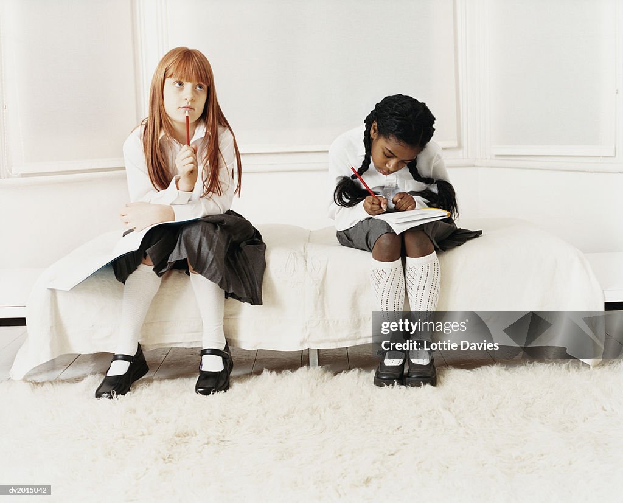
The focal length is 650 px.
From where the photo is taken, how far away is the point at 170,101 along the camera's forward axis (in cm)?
185

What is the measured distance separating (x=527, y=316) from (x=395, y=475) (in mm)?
784

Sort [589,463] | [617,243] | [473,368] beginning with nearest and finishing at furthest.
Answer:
[589,463] → [473,368] → [617,243]

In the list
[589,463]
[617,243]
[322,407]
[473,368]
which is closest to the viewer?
[589,463]

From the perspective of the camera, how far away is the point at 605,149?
94.9 inches

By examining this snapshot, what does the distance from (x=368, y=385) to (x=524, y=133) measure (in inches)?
59.8

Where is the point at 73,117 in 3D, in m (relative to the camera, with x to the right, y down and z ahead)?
(-0.97, -0.54, 2.65)

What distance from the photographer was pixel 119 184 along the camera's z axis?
9.23ft

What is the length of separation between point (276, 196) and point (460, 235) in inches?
44.3

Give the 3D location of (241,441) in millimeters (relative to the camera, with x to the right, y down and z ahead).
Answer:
(-153, 418, 1437)

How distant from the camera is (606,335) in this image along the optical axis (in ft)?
7.07

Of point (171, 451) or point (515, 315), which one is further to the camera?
point (515, 315)

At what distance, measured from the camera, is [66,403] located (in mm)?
1682

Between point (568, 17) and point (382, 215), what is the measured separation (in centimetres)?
133

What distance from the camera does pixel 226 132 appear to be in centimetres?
194

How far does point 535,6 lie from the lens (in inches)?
104

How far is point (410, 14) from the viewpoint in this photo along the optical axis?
2814 mm

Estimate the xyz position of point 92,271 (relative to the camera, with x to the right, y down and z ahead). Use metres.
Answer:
(-0.58, 0.05, 1.73)

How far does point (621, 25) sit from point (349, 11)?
1074 millimetres

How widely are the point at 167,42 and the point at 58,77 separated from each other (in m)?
0.49

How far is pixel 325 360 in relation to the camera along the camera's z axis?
2.03 m

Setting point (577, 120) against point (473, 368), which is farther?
point (577, 120)

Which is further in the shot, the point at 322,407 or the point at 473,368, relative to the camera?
the point at 473,368
